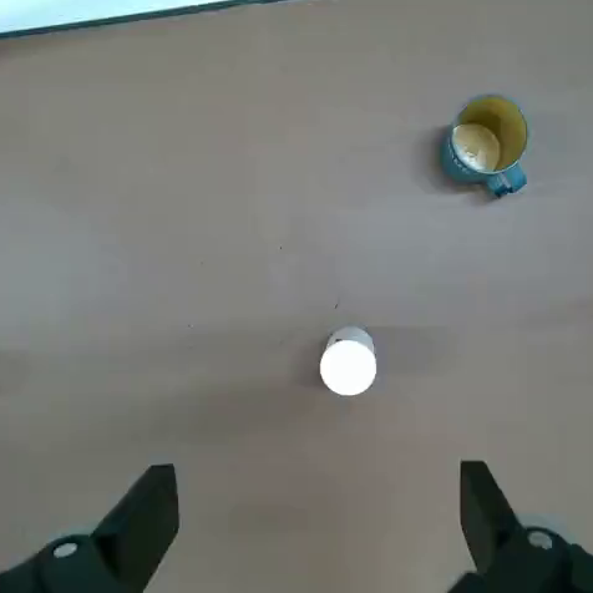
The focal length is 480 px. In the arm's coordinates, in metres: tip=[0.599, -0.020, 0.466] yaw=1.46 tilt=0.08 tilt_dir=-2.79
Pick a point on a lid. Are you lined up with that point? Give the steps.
Lid: at (348, 364)
Where the gripper would land: (356, 323)
Gap right in the image ≈ -0.006 m
Gap up in the image ≈ -0.031 m
Image right, in the arm's axes = (cos(yaw), sin(yaw)) = (cos(1.46), sin(1.46)) = (0.111, 0.994)
Image up, in the arm's axes = (-sin(yaw), cos(yaw)) = (-0.994, 0.111)
Move = gap right × image right + gap up × image up = -0.006 × (0.111, 0.994) + (-0.031) × (-0.994, 0.111) = (0.030, -0.009) m
Target = tip + move = (0.599, -0.020) + (0.030, -0.009) = (0.629, -0.029) m
Length of the move = √(0.030² + (-0.009)²) = 0.031 m
Lined up (within 0.02 m)? 0.031 ≥ 0.02, so no
